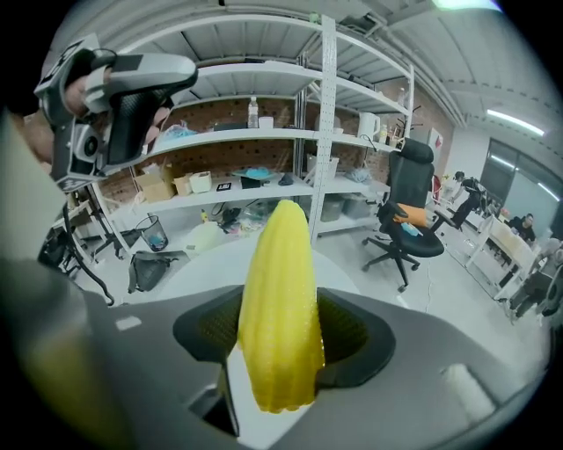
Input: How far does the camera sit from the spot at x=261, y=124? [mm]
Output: Close to 712 millimeters.
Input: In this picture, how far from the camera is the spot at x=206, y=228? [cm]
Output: The camera is 91.7 centimeters from the spot at x=206, y=228.
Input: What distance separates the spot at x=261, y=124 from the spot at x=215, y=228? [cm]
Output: My estimate is 78.5 centimeters.
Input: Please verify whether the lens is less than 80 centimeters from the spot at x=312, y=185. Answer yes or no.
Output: no
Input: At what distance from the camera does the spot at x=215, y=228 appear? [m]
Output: It's roughly 0.927 meters from the lens.
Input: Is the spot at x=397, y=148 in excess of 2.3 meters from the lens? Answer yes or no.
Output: no
